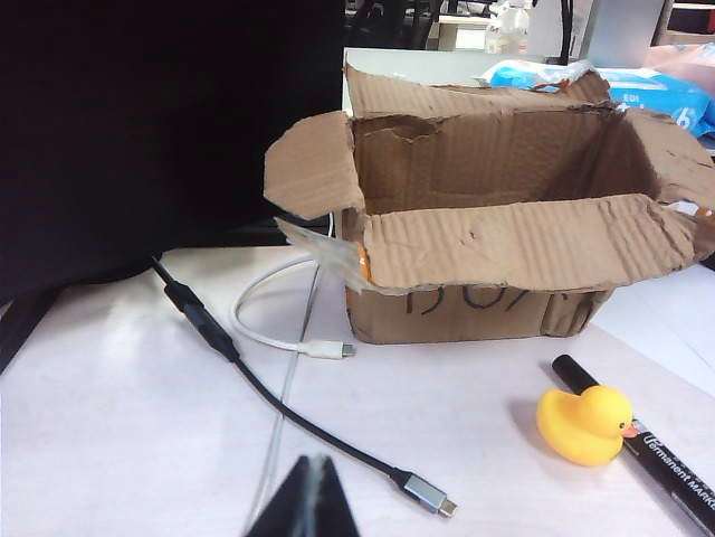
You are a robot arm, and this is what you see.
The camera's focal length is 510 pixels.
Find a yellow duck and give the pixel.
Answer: x=582, y=423
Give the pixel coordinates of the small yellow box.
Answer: Can't see any small yellow box
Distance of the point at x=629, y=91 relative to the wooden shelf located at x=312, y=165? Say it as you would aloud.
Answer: Not visible
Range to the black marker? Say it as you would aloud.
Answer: Twenty-eight centimetres
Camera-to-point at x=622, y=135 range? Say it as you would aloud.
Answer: Thirty-six centimetres
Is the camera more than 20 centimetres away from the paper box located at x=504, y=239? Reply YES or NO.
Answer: YES
